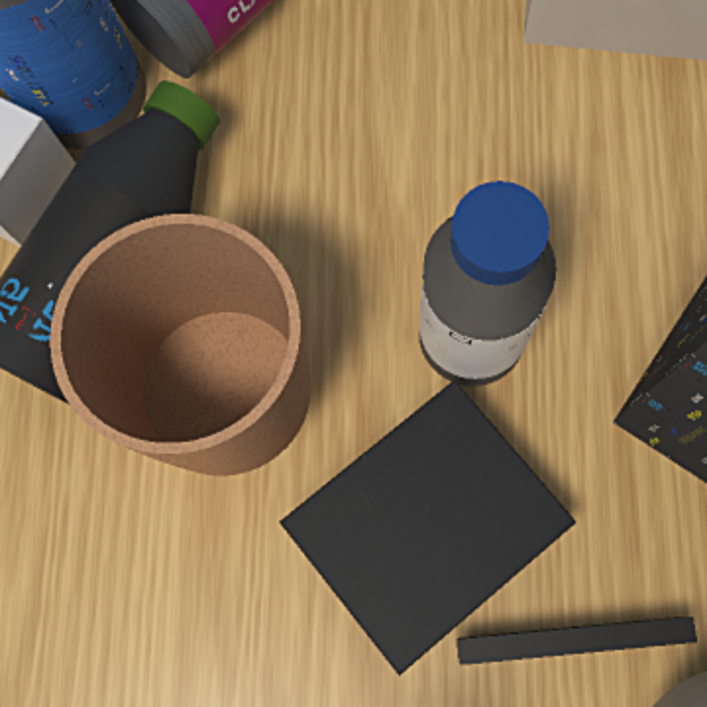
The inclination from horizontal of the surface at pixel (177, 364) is 0 deg.
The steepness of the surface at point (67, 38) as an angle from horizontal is 90 deg.
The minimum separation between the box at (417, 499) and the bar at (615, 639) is 0.5 centimeters.
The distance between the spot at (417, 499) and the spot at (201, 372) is 10.9 centimeters.
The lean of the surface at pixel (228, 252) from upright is 2 deg.
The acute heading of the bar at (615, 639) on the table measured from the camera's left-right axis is 4 deg.
